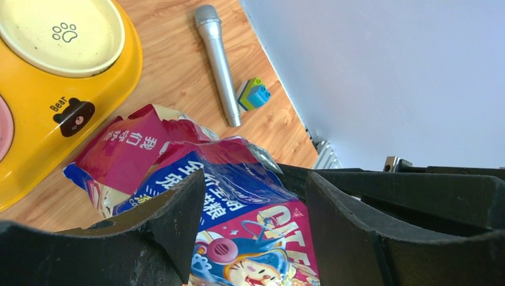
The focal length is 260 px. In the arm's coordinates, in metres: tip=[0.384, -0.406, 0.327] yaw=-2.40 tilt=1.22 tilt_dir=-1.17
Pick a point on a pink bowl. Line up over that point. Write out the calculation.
Pink bowl: pixel (6, 116)
Spot straight below the gripper: (109, 184)
Gap right in the image ≈ -0.118 m
Gap up in the image ≈ 0.066 m
Image right, in the arm's axes = (cos(yaw), sin(yaw)) = (cos(-2.40), sin(-2.40)) = (-0.737, -0.675)
Image up, in the arm's axes = (-sin(yaw), cos(yaw)) = (0.675, -0.737)
Move = gap right × image right + gap up × image up = -0.118 × (-0.737, -0.675) + 0.066 × (0.675, -0.737) = (0.132, 0.031) m
Target = tip + move = (0.384, -0.406) + (0.132, 0.031) = (0.516, -0.375) m
Length of the move = √(0.132² + 0.031²) = 0.136 m
Already lined up (within 0.02 m)? 0.136 ≥ 0.02, so no
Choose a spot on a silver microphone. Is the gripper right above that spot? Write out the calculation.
Silver microphone: pixel (207, 19)
Spot straight below the gripper: (109, 184)
Gap right in the image ≈ 0.114 m
Gap up in the image ≈ 0.302 m
Image right, in the arm's axes = (cos(yaw), sin(yaw)) = (cos(-2.40), sin(-2.40)) = (-0.737, -0.675)
Image up, in the arm's axes = (-sin(yaw), cos(yaw)) = (0.675, -0.737)
Move = gap right × image right + gap up × image up = 0.114 × (-0.737, -0.675) + 0.302 × (0.675, -0.737) = (0.120, -0.300) m
Target = tip + move = (0.384, -0.406) + (0.120, -0.300) = (0.504, -0.706) m
Length of the move = √(0.120² + (-0.300)²) = 0.323 m
Lined up (within 0.02 m)? 0.323 ≥ 0.02, so no
